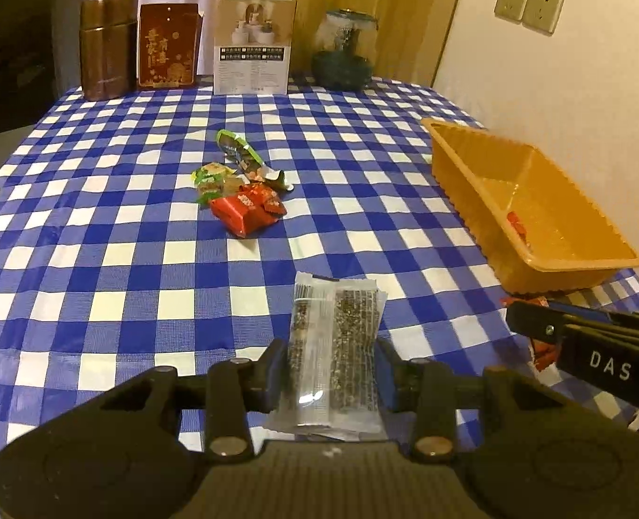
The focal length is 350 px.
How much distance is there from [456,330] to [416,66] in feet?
2.412

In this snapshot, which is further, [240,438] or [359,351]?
[359,351]

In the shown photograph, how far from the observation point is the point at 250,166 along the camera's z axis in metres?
0.363

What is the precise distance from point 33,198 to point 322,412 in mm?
385

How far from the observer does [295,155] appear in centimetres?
42.4

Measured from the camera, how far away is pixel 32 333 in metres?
0.192

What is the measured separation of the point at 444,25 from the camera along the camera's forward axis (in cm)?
67.7

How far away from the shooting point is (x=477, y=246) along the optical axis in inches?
13.57

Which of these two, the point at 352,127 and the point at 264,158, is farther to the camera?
the point at 352,127

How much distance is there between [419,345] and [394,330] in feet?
0.072

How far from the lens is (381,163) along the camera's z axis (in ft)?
1.453

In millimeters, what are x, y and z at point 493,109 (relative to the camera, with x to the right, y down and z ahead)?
(360, -313, 620)

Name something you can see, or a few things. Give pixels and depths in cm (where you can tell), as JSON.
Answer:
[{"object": "glass jar", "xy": [343, 52]}, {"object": "red box", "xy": [169, 47], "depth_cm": 49.6}, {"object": "white carton", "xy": [254, 42], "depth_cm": 50.5}, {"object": "brown tin", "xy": [108, 47], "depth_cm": 44.4}, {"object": "tray", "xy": [577, 263], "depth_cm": 24.3}]

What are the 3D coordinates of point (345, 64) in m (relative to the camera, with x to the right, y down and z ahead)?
(0.048, -0.372, 0.599)

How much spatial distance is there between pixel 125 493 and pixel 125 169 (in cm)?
39.4

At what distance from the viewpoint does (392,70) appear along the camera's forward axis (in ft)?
2.451

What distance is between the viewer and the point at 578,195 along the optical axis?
1.199ft

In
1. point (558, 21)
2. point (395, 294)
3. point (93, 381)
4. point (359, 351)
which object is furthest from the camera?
point (558, 21)
